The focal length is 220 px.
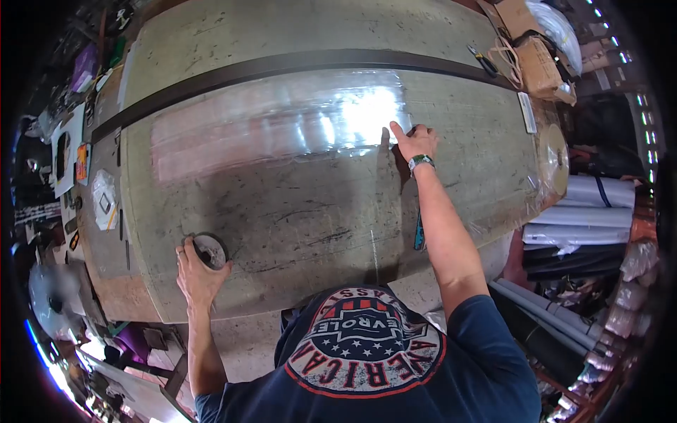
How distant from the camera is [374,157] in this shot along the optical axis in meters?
0.50

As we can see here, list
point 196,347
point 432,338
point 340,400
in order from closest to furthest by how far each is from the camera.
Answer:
point 340,400 → point 432,338 → point 196,347

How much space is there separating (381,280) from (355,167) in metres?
0.29

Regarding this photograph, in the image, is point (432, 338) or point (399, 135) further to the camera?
point (399, 135)

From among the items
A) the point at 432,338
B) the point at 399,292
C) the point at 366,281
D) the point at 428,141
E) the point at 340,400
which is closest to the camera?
the point at 340,400

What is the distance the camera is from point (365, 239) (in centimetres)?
51.0

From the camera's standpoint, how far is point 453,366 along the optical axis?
0.586 feet

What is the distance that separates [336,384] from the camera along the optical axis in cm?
17.3

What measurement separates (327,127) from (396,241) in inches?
12.66

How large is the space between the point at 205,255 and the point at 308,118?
382mm

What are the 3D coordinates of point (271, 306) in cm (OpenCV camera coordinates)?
(-17.0, 23.5, 46.6)

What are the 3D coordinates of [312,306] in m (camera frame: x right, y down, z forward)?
(-0.060, 0.197, 0.404)

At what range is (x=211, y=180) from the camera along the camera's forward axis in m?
0.41

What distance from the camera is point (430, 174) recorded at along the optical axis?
385 millimetres

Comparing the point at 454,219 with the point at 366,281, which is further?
the point at 366,281

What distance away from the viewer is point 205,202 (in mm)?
416

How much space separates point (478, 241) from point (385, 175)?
0.40 metres

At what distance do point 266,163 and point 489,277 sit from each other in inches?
81.76

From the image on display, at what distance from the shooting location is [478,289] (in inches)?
10.87

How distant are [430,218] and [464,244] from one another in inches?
3.17

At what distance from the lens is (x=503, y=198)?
615 mm

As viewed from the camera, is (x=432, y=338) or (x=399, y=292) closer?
(x=432, y=338)

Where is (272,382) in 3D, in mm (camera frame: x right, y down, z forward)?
(-89, 221, 200)
